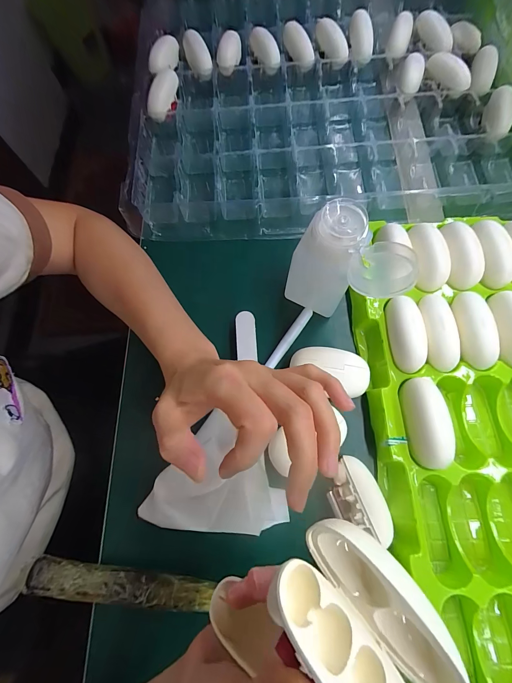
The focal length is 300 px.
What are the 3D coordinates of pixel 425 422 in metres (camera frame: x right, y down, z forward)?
(0.134, 0.064, 0.237)

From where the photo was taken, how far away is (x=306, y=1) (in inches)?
16.52

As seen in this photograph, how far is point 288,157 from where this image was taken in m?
0.342

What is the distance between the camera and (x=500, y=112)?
0.330 metres

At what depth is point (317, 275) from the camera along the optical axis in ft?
0.826

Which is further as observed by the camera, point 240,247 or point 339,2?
point 339,2

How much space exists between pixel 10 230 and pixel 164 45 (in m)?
0.353

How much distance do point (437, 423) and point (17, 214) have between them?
0.360 m

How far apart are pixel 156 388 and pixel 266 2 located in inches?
21.98

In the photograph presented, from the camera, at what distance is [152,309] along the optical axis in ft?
0.804

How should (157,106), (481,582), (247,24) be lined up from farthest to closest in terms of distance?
(247,24) → (157,106) → (481,582)

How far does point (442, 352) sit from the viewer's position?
250mm

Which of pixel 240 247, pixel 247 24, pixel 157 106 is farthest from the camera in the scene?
pixel 247 24

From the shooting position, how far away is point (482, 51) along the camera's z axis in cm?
36.9

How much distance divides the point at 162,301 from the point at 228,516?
18.4cm

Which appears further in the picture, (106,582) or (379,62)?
(379,62)

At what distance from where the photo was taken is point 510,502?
0.244 m

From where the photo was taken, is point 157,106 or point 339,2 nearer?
point 157,106

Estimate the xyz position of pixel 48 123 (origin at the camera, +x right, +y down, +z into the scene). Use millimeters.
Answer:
(-967, -1013, 1394)

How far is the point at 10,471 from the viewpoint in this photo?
0.229 meters

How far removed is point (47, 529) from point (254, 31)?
648 millimetres

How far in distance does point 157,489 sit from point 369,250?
0.246 m

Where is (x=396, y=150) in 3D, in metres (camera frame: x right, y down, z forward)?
(0.158, -0.215, 0.336)
